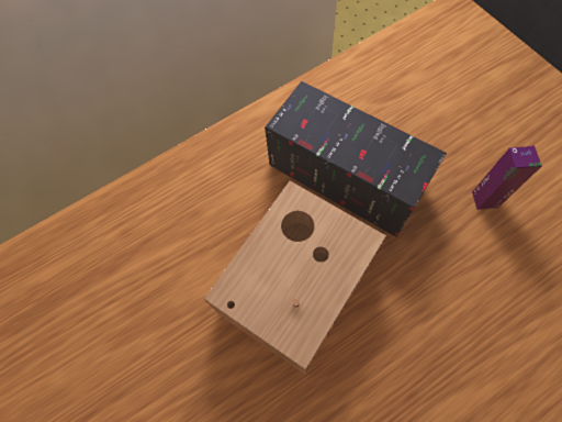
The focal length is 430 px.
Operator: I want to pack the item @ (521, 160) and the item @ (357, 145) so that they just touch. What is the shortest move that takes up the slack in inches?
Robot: 2.1 inches.
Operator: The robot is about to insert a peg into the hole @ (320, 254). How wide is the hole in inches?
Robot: 0.6 inches.
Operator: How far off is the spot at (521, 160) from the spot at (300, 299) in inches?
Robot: 9.6 inches.
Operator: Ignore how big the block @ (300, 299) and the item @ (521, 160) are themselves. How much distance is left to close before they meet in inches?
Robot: 5.3 inches.
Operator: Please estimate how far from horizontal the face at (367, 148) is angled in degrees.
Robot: 0°.
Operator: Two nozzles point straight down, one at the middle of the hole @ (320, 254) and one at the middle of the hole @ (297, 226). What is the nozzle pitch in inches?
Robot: 1.4 inches.
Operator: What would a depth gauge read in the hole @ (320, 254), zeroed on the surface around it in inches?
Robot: 0.7 inches.
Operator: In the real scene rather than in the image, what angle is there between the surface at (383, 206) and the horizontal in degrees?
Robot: 90°.
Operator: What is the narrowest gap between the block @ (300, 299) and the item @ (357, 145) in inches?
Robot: 1.4 inches.
